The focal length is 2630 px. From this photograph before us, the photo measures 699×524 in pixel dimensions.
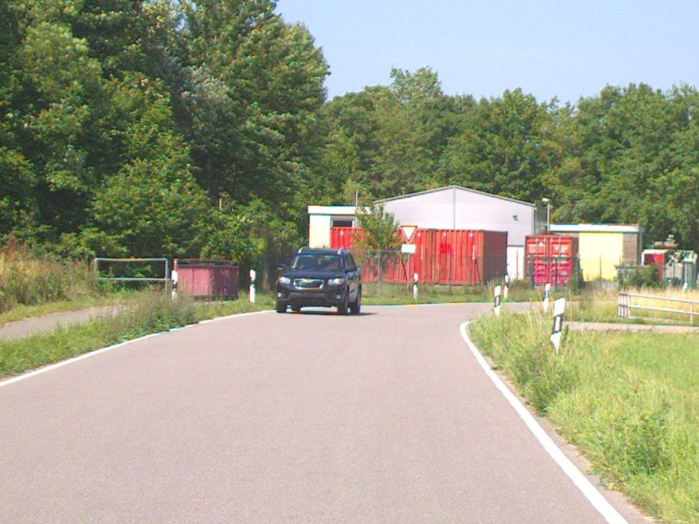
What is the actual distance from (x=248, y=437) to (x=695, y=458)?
18.5ft

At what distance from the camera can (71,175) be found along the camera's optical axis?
254ft

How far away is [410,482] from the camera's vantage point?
17.8 m

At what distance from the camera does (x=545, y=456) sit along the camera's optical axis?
20.4 m

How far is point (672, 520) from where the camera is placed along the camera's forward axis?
51.5ft

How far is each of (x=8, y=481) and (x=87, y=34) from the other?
2414 inches

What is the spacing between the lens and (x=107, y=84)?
7959 cm

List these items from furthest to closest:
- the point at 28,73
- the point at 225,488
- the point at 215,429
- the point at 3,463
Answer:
the point at 28,73, the point at 215,429, the point at 3,463, the point at 225,488

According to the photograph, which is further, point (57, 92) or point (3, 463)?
point (57, 92)

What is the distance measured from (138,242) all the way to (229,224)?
150 inches

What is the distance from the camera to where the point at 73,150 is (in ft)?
255

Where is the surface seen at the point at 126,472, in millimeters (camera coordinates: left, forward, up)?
(1544, 18307, -1453)

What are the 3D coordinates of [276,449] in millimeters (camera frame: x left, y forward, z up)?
(552, 19865, -1413)

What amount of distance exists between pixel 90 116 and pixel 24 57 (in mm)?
2959

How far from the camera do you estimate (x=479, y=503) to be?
16225mm

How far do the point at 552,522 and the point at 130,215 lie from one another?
62.2 meters

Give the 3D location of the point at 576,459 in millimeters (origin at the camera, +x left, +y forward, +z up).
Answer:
(-1739, 20099, -1500)

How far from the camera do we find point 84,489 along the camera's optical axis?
16698 mm

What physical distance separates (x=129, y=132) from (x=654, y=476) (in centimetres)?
6200

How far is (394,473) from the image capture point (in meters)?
18.4

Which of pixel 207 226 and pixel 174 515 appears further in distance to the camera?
pixel 207 226

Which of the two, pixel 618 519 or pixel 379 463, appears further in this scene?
pixel 379 463

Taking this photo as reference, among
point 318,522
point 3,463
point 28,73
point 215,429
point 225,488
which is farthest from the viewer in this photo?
point 28,73
